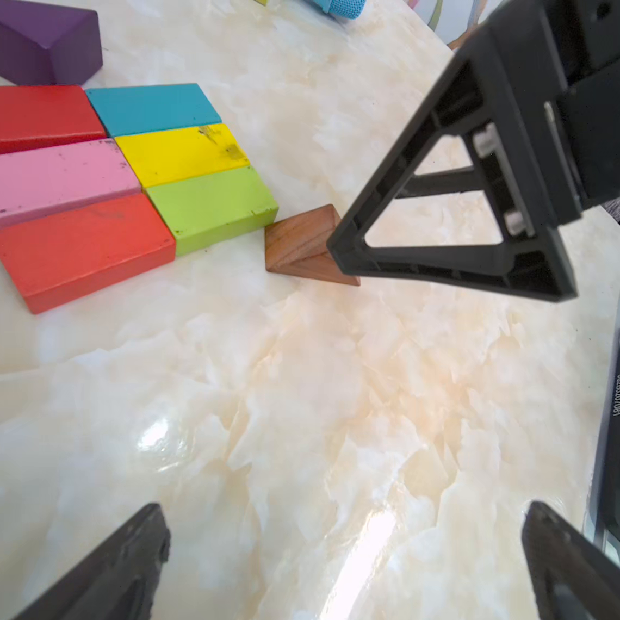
Physically, the yellow block at (173, 155) is about 5.8 cm in length.
